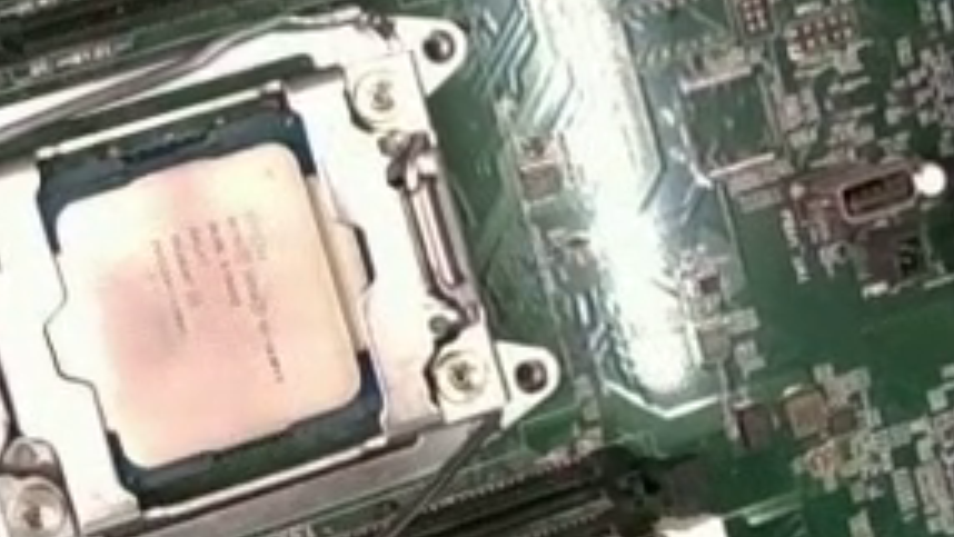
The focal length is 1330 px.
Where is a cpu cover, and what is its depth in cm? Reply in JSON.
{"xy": [418, 215], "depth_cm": 21.0}
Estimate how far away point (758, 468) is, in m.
0.224
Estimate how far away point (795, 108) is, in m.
0.225
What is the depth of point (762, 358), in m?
0.224
